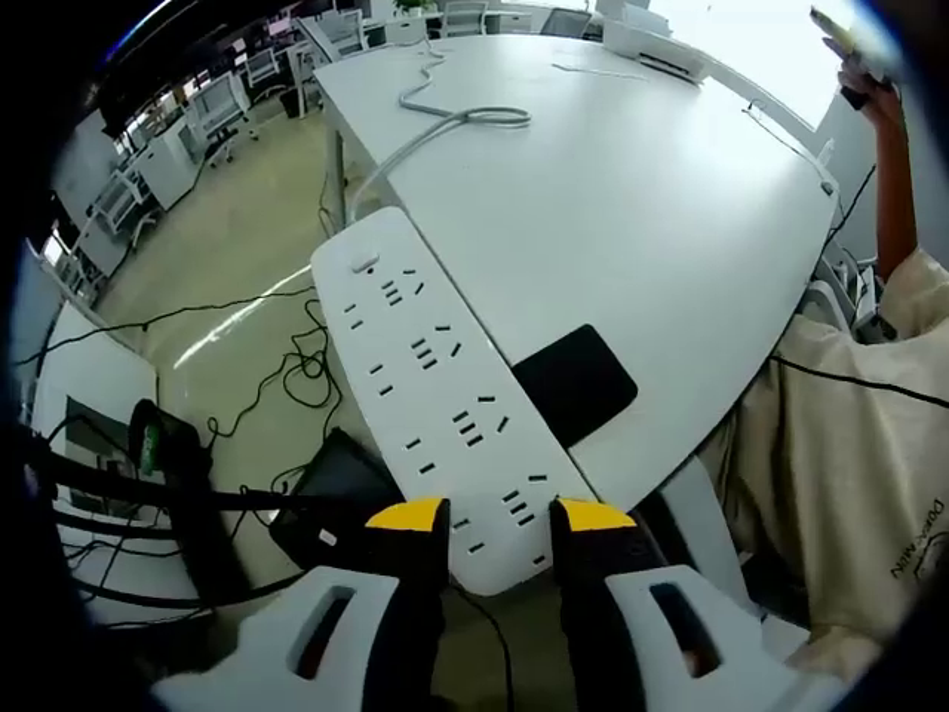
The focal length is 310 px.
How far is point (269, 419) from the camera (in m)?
0.845
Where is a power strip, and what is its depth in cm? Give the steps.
Pixel: (460, 433)
Edge pixels: (378, 443), (502, 361)
Span in the image = √((502 − 378)² + (443 − 361)²) = 149 px
Actual span ≈ 7.0 cm
Depth = focal length × actual span / span in the image = 310 × 7.0 / 149 = 14.6 cm
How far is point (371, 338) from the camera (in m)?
0.153
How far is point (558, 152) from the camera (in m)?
0.249
